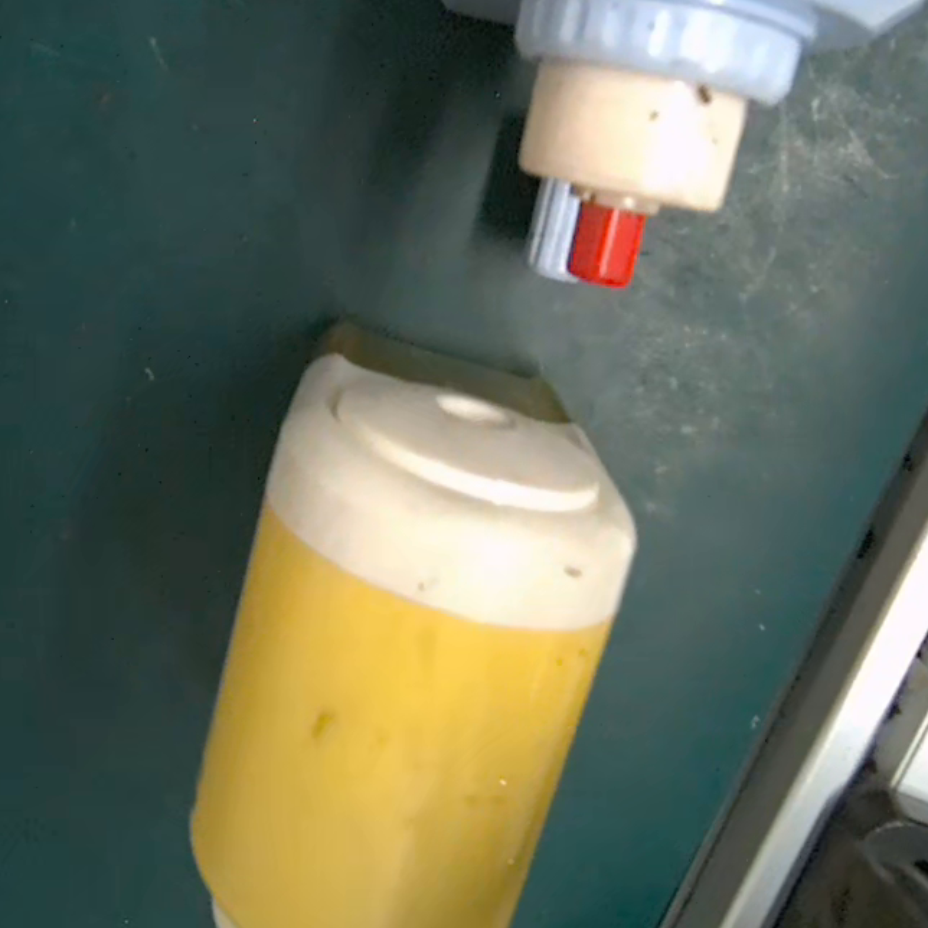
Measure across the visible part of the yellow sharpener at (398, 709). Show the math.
True span ~ 4.3 cm
Endpoints: (225, 659), (566, 758)
Span in pixels = sqrt((566 - 225)**2 + (758 - 659)**2) = 355 px
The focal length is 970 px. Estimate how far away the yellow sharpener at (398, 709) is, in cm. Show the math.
Depth = focal length * true span / span in pixels = 970 * 4.3 / 355 = 11.7 cm
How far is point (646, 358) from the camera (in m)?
0.188
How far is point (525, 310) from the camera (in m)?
0.186
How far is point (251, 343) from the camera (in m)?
0.187
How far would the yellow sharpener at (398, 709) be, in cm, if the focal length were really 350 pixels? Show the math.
Depth = focal length * true span / span in pixels = 350 * 4.3 / 355 = 4.2 cm
